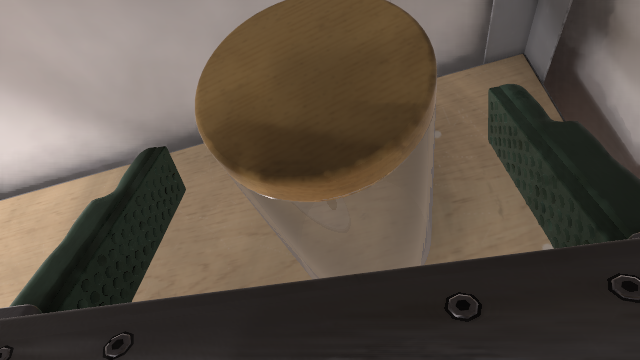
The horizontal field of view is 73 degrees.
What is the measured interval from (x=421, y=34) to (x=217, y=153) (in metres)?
0.092

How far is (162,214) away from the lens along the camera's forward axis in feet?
0.471

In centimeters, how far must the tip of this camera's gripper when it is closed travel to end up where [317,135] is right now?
0.7

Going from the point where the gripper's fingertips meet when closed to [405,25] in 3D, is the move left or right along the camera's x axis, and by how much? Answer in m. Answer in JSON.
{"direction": "right", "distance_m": 0.033}

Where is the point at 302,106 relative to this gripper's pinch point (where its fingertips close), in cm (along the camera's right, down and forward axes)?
(-0.8, -1.5, 1.4)

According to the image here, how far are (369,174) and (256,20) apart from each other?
0.094m

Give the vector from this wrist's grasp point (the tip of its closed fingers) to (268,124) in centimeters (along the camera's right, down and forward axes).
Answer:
(-2.1, -0.8, 1.3)

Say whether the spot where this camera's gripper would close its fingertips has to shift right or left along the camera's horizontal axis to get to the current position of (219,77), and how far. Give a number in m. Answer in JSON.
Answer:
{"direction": "left", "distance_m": 0.044}

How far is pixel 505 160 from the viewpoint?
133 millimetres

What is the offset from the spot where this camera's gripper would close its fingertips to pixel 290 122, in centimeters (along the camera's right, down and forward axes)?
(-1.3, -0.9, 1.1)

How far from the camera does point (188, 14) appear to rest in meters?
0.310

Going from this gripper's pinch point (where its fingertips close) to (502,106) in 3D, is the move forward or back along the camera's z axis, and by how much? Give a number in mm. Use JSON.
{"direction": "back", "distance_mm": 25}

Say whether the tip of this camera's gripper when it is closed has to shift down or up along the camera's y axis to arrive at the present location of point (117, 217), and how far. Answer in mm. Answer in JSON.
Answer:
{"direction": "down", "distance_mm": 24}

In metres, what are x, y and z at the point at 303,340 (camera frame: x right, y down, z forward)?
(-0.002, 0.022, 0.059)

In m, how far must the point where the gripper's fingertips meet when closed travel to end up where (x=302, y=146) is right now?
0.009

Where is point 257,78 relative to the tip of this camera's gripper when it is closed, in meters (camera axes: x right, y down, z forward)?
(-0.027, -0.029, 0.026)

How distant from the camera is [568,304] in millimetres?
55

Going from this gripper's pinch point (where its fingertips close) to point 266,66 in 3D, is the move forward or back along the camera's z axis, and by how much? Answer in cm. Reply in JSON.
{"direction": "forward", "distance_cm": 2.8}

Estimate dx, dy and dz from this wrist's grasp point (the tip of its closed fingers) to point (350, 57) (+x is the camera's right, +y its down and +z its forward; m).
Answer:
(0.011, -0.036, 0.020)

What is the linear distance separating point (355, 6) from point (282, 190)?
0.089 metres
